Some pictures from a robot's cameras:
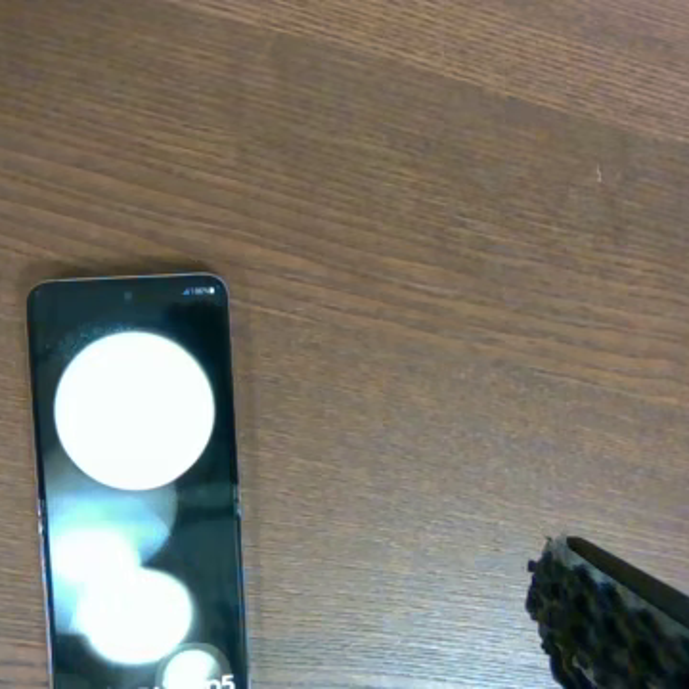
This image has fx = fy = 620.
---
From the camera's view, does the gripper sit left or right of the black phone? right
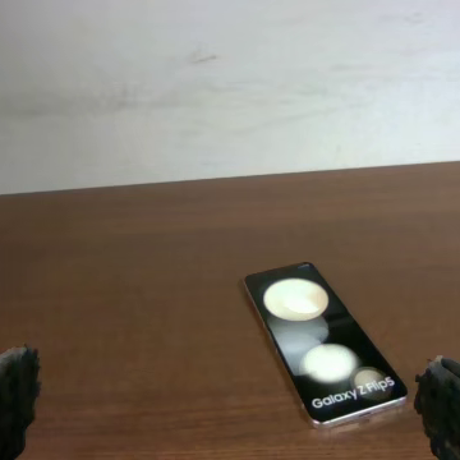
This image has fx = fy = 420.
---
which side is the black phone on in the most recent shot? right
